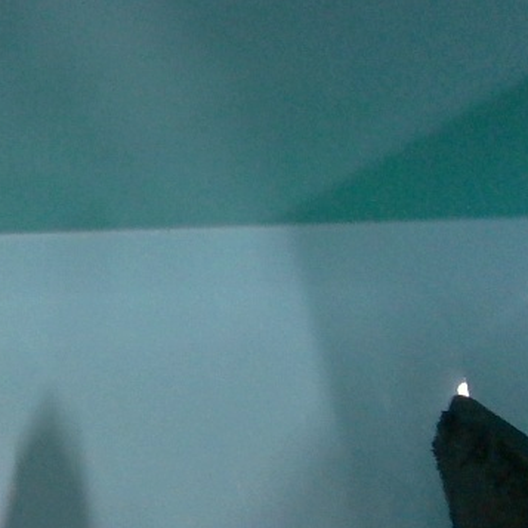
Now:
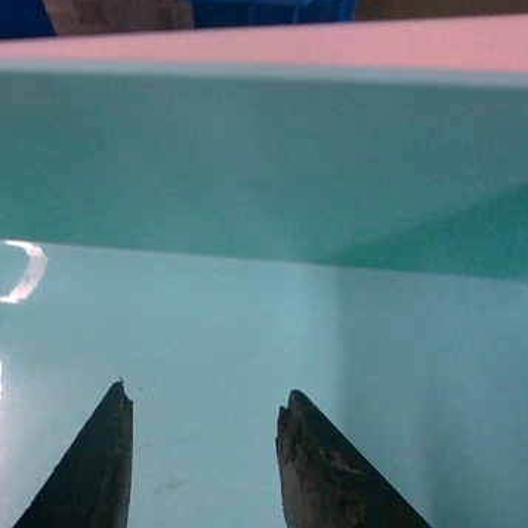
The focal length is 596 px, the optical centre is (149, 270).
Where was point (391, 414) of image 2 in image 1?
[419, 385]
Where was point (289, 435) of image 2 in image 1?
on the gripper
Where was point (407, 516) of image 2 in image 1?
on the gripper
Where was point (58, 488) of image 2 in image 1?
on the gripper
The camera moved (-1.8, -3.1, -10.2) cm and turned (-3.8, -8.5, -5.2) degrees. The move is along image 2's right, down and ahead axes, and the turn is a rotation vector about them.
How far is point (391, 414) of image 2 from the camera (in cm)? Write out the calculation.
Same point in image 1: (419, 385)
Lens distortion: small
With the camera's turn undone = (419, 385) rotated by (3.8, 8.5, 5.2) degrees = (519, 382)
Shift in x = 519 - 391 = 128 px
Pixels from centre = 519 - 149 = 370 px
Depth = (focal length × move right - pixels from centre × move ahead) / shift = (596 × (-1.8) - 370 × (-10.2)) / 128 = (-1072.8 - (-3774)) / 128 = 2701.2 / 128 = 21.1 cm
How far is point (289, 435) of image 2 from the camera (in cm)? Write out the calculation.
Same point in image 1: it moves with the camera, so can't triangulate
Depth by eye ≈ 9.2 cm
